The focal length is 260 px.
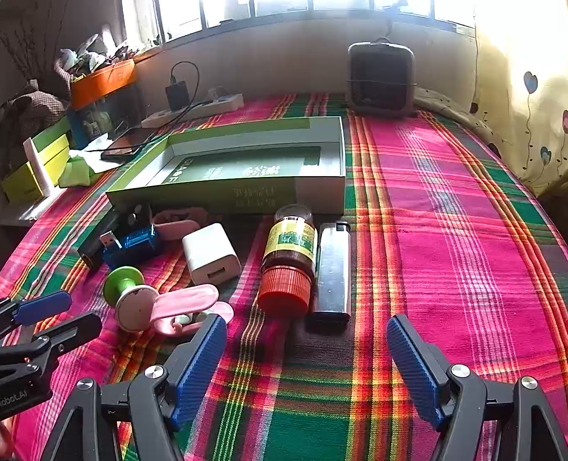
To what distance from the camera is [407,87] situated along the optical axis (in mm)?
350

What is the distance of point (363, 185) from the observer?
0.240 m

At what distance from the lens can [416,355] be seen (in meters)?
0.075

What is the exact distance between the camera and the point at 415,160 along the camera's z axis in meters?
0.274

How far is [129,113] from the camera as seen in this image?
25.68 inches

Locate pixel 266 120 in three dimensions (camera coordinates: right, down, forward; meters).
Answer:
(-0.024, -0.139, 0.312)

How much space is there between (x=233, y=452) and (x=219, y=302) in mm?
90

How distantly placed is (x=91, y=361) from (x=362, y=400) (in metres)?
0.177

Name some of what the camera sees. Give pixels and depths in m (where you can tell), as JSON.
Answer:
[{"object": "white charger", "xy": [210, 253], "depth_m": 0.167}, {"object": "curtain", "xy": [561, 83]}, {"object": "red cap", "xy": [284, 292], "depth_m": 0.128}, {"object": "open green box", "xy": [203, 196], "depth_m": 0.219}, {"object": "power strip", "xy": [197, 111], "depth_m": 0.531}, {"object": "silver lighter", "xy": [332, 273], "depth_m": 0.154}]

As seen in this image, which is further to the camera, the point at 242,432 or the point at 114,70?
the point at 114,70

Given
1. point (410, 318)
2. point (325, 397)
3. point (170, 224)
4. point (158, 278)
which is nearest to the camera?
point (325, 397)

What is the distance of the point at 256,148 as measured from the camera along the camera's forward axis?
1.079 ft

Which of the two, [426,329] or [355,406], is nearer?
[355,406]

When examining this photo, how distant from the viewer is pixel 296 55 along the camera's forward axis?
0.528 m

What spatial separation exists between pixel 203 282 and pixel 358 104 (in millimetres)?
391

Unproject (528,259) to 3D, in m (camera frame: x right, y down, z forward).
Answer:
(0.200, 0.019, 0.144)

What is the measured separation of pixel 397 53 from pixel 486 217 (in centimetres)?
30.8

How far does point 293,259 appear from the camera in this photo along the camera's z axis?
14.1 cm
